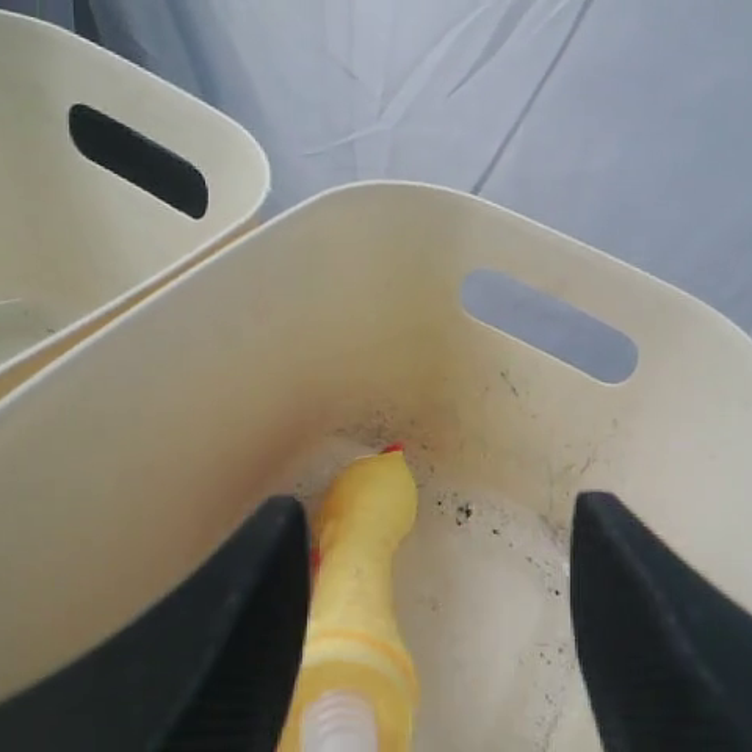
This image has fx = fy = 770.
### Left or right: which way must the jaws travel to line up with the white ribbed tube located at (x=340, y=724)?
Left

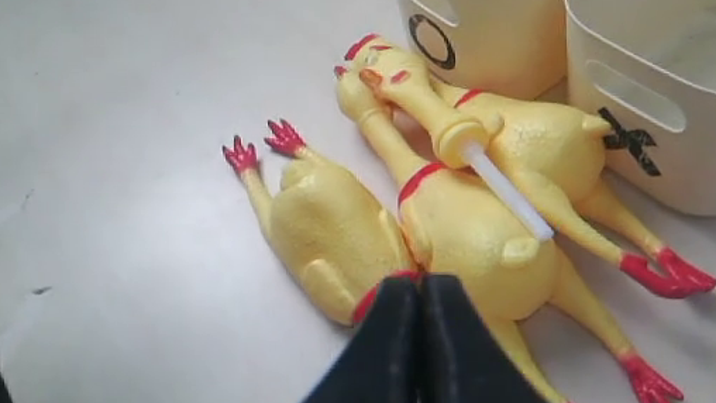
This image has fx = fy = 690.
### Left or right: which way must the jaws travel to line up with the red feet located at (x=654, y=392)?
Right

